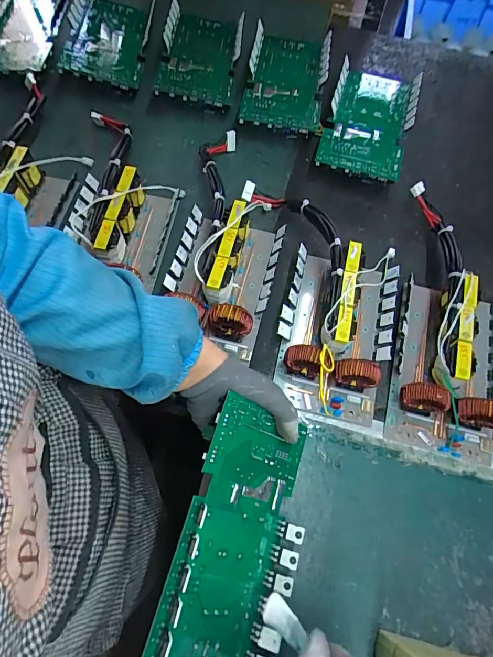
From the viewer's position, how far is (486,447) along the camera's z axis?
46.5cm

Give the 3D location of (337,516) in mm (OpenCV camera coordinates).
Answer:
(98, 203, 430)

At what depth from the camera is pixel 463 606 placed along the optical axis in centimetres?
40.2

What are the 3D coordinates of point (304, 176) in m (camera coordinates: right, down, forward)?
(0.092, -0.241, 0.627)

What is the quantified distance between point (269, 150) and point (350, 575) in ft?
1.992

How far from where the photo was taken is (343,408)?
473 millimetres

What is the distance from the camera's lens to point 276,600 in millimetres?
376

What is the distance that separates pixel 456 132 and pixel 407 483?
61.5cm

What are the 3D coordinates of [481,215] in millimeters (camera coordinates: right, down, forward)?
(384, -185, 649)

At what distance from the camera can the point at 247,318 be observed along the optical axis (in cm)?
47.5

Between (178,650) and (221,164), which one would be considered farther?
(221,164)

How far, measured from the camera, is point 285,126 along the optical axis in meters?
0.659

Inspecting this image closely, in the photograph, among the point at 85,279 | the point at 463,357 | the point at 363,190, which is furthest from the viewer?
the point at 363,190

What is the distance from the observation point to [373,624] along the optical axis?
0.390 metres

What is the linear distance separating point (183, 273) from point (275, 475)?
28.4 cm

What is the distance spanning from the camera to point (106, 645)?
0.399 m

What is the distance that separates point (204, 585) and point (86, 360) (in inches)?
8.58

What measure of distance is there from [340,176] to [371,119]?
0.131 m

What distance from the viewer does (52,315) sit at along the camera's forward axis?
0.988ft

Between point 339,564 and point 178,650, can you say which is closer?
point 178,650

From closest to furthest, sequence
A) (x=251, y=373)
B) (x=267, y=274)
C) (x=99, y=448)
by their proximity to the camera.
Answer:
(x=99, y=448), (x=251, y=373), (x=267, y=274)

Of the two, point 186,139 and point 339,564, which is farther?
point 186,139

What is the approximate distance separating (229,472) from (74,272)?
22.0 centimetres
